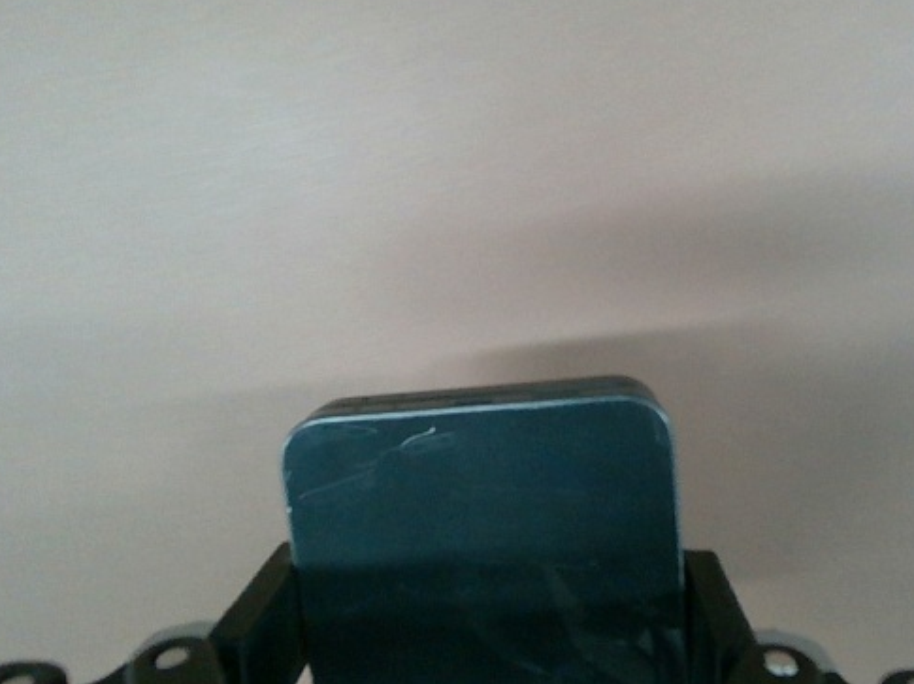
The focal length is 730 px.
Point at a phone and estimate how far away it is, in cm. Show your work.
Location: (487, 551)
Opposite edges: (301, 595), (680, 563)
Size in pixels = sqrt((680 - 301)^2 + (595 - 563)^2) = 380 px
Physical size: about 7.1 cm
Depth = focal length * physical size / size in pixels = 730 * 7.1 / 380 = 13.6 cm
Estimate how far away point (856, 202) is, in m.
0.224
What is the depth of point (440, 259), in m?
0.224
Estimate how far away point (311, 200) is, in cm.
22.1
